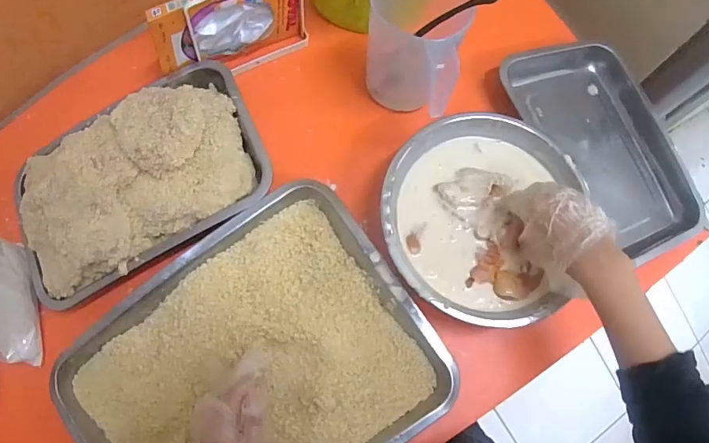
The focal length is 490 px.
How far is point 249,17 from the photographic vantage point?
0.552 meters

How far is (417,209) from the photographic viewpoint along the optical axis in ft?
1.680

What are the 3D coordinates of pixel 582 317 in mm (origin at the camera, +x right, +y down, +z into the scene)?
(275, 111, 532)

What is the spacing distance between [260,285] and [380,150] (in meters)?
0.217

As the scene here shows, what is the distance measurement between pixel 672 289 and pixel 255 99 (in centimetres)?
151.4

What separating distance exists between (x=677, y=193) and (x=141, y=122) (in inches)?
26.40

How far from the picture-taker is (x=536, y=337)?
0.517m

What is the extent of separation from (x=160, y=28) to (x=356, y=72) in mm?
252

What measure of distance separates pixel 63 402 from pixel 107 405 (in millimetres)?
54

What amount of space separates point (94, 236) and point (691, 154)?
1.938m

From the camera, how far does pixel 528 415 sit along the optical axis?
1.291 metres

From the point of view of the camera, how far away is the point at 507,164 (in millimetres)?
536

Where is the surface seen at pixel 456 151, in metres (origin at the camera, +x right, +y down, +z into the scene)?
(0.112, -0.081, 0.536)

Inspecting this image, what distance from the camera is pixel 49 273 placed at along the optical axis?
17.71 inches

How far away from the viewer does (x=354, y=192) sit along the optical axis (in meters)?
0.580

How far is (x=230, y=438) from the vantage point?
1.270 ft

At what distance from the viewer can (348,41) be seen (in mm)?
612

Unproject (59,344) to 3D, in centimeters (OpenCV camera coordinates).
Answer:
(-39.7, 13.9, 54.3)
